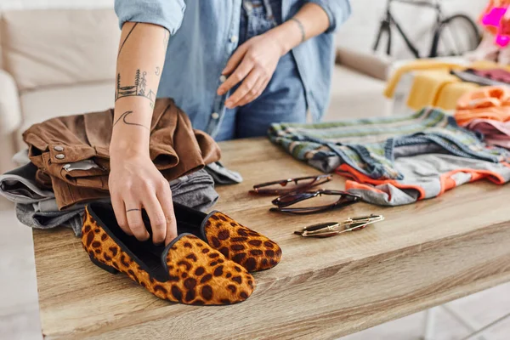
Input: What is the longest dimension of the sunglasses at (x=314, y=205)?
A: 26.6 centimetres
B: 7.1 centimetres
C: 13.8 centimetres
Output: C
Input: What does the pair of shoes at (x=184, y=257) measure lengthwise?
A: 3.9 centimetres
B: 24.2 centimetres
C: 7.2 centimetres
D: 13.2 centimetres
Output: B
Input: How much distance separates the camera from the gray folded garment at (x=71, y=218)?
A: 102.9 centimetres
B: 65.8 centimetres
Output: A
